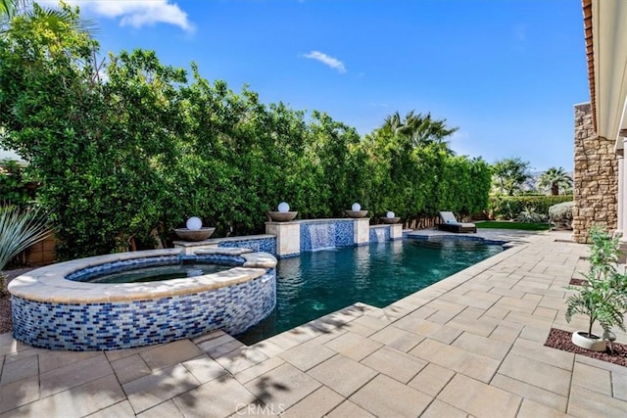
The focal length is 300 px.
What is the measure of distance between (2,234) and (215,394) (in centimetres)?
572

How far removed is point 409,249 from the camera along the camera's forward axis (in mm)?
12164

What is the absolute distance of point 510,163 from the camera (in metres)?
38.5

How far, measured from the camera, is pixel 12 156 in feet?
22.3

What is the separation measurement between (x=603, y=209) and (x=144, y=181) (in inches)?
662

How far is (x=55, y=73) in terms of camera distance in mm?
6633

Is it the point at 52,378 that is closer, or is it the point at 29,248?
the point at 52,378

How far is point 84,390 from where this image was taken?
8.68 feet

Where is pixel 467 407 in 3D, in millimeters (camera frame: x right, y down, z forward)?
(1219, 1571, 2375)

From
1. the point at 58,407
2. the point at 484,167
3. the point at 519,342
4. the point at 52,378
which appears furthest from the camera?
the point at 484,167

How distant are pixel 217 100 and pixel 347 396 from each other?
31.5 ft

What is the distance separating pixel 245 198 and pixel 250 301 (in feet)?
20.4

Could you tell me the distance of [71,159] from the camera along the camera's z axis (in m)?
6.65

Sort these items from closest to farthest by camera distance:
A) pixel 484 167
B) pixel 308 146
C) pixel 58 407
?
pixel 58 407 → pixel 308 146 → pixel 484 167

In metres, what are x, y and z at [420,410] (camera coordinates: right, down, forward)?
(0.84, 1.57, 2.35)

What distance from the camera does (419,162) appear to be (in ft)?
60.0

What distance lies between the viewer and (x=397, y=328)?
390cm

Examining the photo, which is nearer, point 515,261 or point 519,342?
point 519,342

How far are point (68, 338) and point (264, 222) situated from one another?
7.73 m

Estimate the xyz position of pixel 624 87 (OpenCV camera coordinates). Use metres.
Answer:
(5.52, -2.16, 5.34)

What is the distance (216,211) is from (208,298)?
19.9 feet

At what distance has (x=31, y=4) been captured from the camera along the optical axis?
7488 millimetres

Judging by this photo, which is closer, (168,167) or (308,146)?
(168,167)
